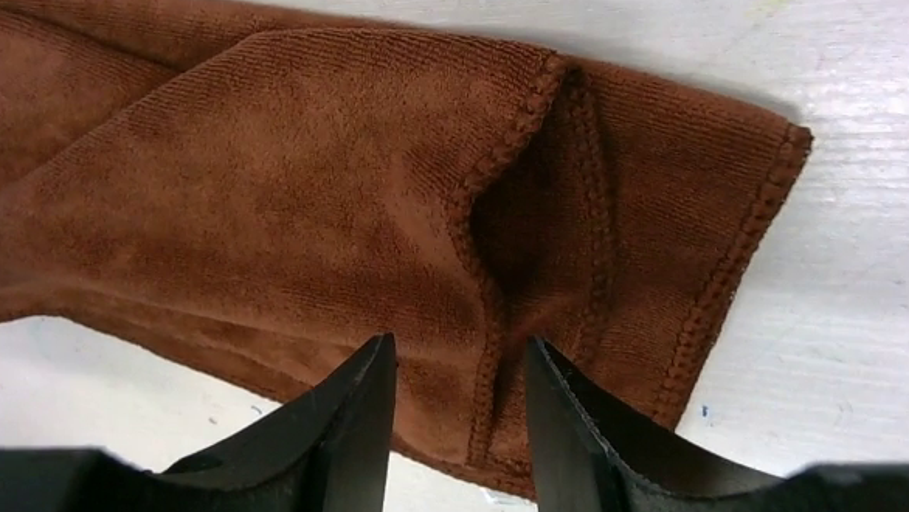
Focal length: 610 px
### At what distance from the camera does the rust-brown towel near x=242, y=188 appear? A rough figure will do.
Maybe 18 centimeters.

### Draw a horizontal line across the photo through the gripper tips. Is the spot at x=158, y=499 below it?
Yes.

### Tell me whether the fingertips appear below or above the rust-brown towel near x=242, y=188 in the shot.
The fingertips appear below the rust-brown towel near x=242, y=188 in the shot.

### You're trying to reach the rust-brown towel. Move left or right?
Going by the photo, left.

